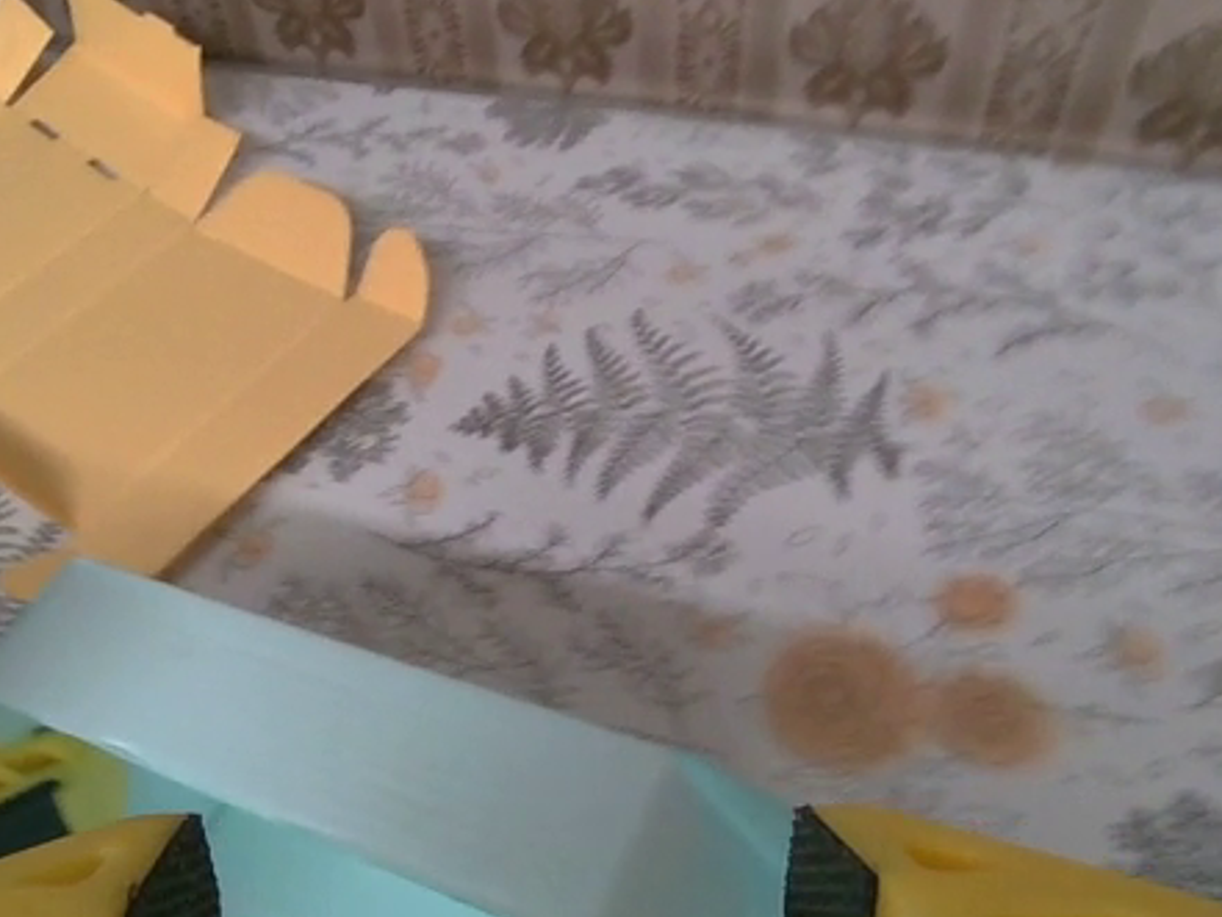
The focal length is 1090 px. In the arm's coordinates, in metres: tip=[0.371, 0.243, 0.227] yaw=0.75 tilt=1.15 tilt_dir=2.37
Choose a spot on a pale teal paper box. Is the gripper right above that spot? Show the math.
Pale teal paper box: at (502, 907)
Going straight down, the gripper lands: below the picture
Gap right in the picture ≈ -0.010 m
Gap up in the picture ≈ 0.024 m
Picture right, in the arm's axes = (cos(yaw), sin(yaw)) = (cos(0.75), sin(0.75)) = (0.732, 0.682)
Picture up, in the arm's axes = (-sin(yaw), cos(yaw)) = (-0.682, 0.732)
Move = gap right * picture right + gap up * picture up = -0.010 * (0.732, 0.682) + 0.024 * (-0.682, 0.732) = (-0.024, 0.011) m
New position = tip + move = (0.371, 0.243) + (-0.024, 0.011) = (0.347, 0.254) m
Length of the move = sqrt((-0.024)^2 + 0.011^2) = 0.026 m
Lined up (within 0.02 m)? 0.026 >= 0.02, so no
